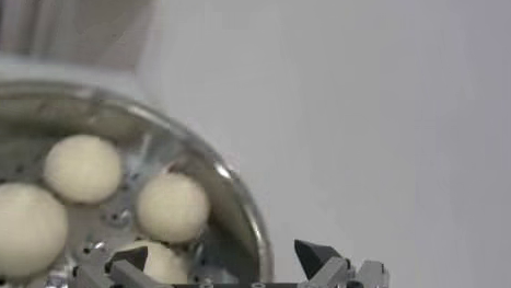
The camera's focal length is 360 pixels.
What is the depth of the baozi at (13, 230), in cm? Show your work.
True span ~ 7.1 cm
Edge pixels: (5, 275), (23, 183)
Span in pixels = sqrt((23 - 5)**2 + (275 - 183)**2) = 94 px
Distance = focal length * true span / span in pixels = 360 * 7.1 / 94 = 27.2 cm
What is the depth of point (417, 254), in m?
0.456
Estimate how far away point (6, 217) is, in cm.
26.5
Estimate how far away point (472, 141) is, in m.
0.418
